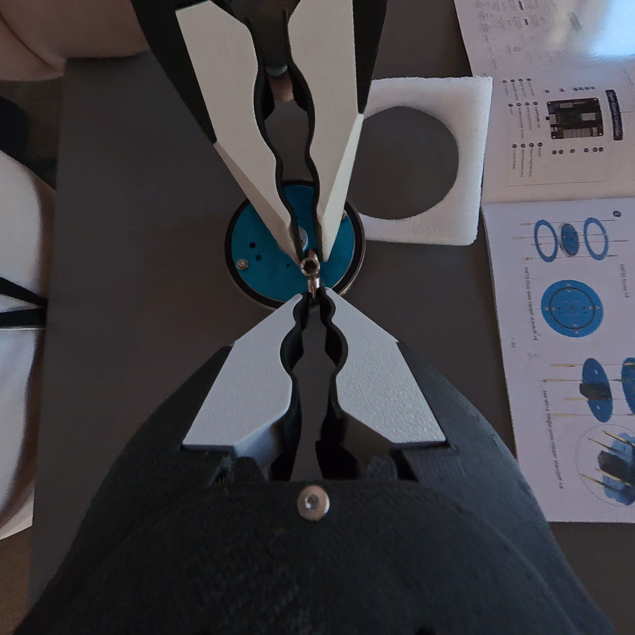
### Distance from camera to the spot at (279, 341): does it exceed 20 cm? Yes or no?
No

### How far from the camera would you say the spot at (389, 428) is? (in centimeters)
7 cm

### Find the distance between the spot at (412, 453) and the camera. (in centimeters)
6 cm

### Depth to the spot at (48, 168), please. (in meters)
1.35 m

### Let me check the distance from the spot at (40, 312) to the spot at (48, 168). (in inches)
71 in

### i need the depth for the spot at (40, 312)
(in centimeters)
20 cm

